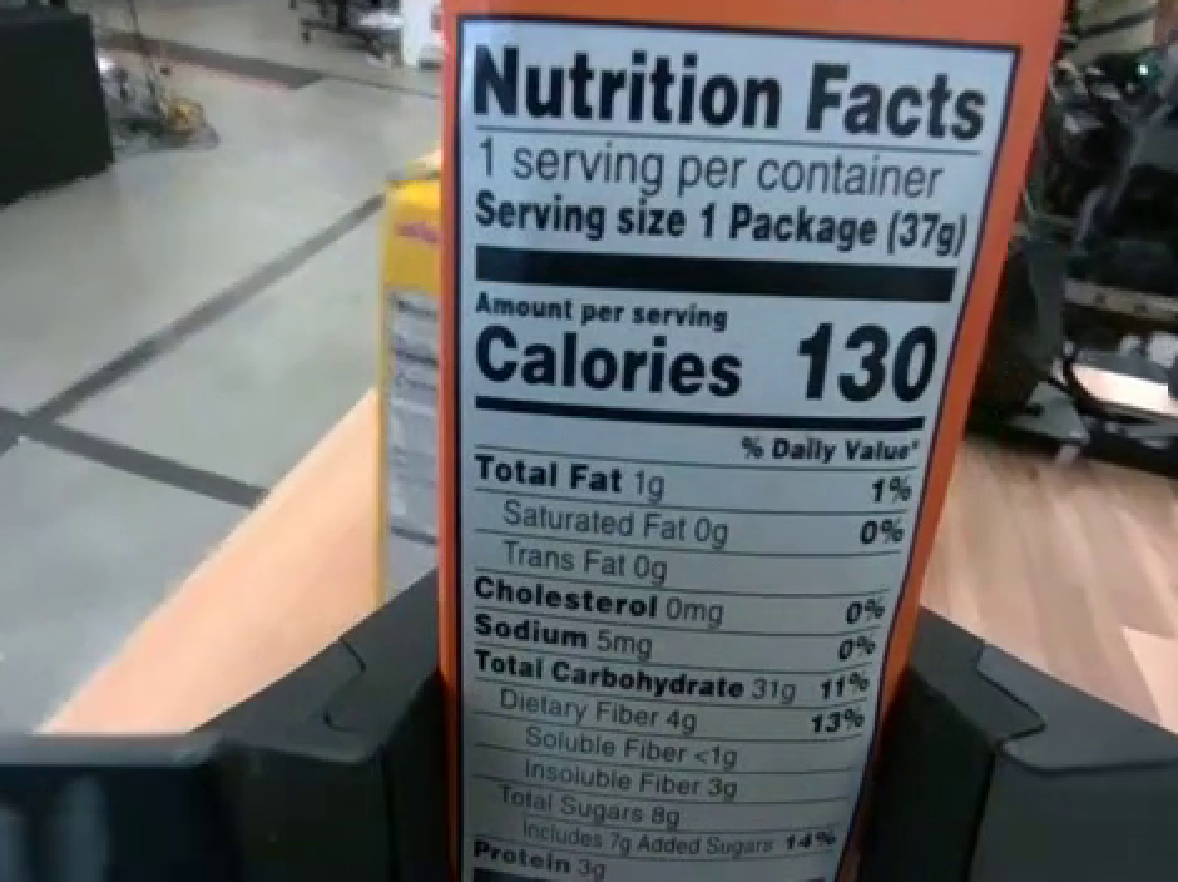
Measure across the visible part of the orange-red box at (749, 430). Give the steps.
Actual size: about 3.9 cm
Endpoints: (440, 427), (959, 433)
Size in the image = sqrt((959 - 440)^2 + (433 - 427)^2) = 519 px
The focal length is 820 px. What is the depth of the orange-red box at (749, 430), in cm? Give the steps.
Distance = focal length * actual size / size in the image = 820 * 3.9 / 519 = 6.2 cm
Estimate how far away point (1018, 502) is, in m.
0.582
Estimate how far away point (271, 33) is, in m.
5.434
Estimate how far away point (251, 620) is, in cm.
21.8
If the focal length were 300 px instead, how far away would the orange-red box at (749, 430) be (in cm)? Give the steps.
Distance = focal length * actual size / size in the image = 300 * 3.9 / 519 = 2.3 cm
